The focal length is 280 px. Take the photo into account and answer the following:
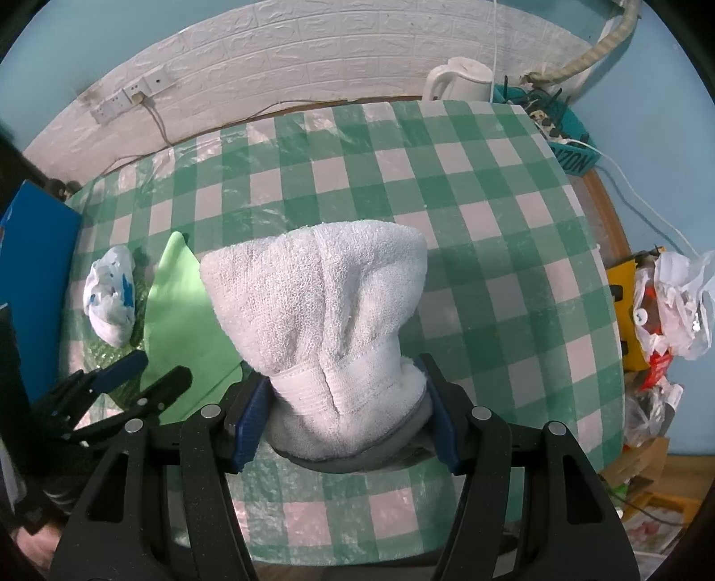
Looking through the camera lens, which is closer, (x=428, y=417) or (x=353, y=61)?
(x=428, y=417)

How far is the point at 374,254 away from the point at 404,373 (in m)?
0.04

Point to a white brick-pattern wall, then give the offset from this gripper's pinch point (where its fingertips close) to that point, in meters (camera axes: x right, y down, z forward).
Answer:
[291,58], offset (-0.147, -0.652, 0.405)

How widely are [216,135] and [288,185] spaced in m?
0.11

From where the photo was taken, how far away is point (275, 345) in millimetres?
82

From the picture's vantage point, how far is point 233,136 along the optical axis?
0.773ft

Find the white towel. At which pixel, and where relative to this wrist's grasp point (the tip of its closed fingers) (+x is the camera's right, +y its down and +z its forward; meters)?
(322, 304), offset (-0.008, -0.032, -0.044)

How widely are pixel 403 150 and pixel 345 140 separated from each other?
0.06m

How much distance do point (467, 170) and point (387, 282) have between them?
0.20m

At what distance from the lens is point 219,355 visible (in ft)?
0.64

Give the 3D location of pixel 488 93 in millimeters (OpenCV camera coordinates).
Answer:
(336, -463, 463)

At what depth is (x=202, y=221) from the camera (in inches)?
8.98

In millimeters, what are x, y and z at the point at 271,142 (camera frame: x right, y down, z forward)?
(-72, -144, 235)

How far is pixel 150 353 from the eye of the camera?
18.3 cm

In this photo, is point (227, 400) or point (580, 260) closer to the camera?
point (227, 400)

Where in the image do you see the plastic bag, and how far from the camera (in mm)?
(110, 300), 159 mm

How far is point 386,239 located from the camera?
0.319ft

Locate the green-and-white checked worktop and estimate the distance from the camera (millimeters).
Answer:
(469, 246), 208 millimeters

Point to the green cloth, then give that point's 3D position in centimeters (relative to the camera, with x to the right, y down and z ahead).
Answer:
(183,309), at (-13.5, 1.6, 20.2)

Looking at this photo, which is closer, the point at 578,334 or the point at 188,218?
the point at 578,334

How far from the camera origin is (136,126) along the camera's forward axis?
0.60m

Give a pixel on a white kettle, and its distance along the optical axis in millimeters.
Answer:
[460,81], 455 millimeters

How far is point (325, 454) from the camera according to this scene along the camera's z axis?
0.273 feet
